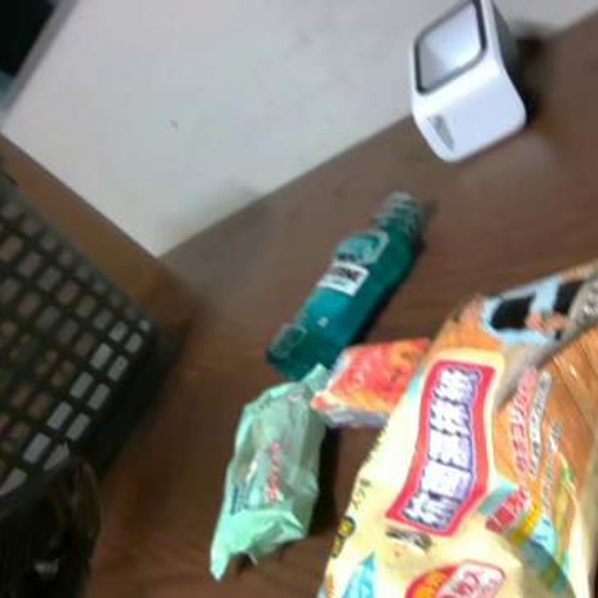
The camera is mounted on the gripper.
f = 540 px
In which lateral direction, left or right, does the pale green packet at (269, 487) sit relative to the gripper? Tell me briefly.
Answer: That's left.
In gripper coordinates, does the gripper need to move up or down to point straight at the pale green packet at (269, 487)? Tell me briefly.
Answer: It's down in the gripper's frame.
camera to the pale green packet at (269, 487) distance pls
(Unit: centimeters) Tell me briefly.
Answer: The camera is 31cm from the pale green packet at (269, 487).
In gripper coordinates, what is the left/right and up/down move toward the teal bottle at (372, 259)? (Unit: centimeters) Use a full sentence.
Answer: It's 1cm to the right and 7cm down in the gripper's frame.
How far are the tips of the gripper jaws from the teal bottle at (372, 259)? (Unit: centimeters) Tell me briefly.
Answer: My estimate: 32cm.
